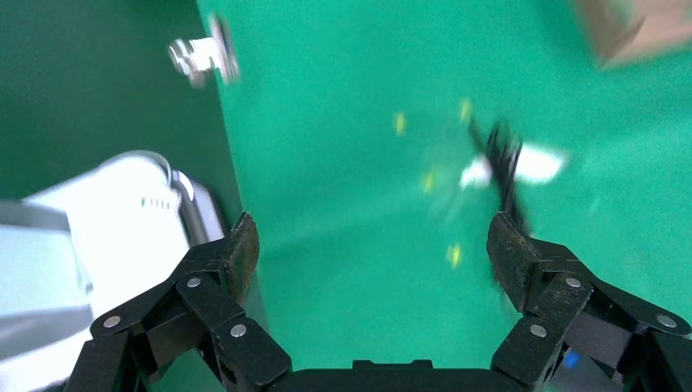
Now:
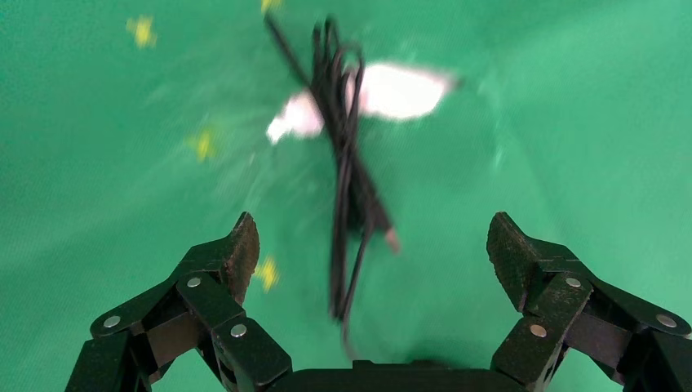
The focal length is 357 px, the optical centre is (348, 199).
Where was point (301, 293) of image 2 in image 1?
[472, 271]
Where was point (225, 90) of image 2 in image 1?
[439, 152]
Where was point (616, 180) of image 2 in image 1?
[677, 228]
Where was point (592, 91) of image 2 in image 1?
[659, 172]
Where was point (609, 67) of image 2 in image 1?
[671, 158]
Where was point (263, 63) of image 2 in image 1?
[460, 140]
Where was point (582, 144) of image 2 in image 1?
[652, 203]
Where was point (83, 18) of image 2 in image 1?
[369, 110]
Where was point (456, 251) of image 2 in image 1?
hidden
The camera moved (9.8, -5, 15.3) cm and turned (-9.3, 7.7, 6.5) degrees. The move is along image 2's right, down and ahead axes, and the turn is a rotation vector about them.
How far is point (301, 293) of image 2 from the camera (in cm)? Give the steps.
Match in image 1: (472, 271)
Lens distortion: small
With the camera's turn undone = (472, 271) rotated by (9.3, -7.7, -6.5) degrees = (423, 200)
Disparity in x = 423 − 301 = 122 px
Pixels from centre = 423 − 348 = 75 px
Depth = (focal length × move right − pixels from centre × move ahead) ÷ disparity = (357 × 9.8 − 75 × 15.3) ÷ 122 = (3498.6 − 1147.5) ÷ 122 = 2351.1 ÷ 122 = 19.3 cm
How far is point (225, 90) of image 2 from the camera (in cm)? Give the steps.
Match in image 1: (439, 152)
Lens distortion: small
With the camera's turn undone = (439, 152) rotated by (9.3, -7.7, -6.5) degrees = (382, 86)
Disparity in x = 382 − 225 = 157 px
Pixels from centre = 382 − 348 = 34 px
Depth = (focal length × move right − pixels from centre × move ahead) ÷ disparity = (357 × 9.8 − 34 × 15.3) ÷ 157 = (3498.6 − 520.2) ÷ 157 = 2978.4 ÷ 157 = 19.0 cm
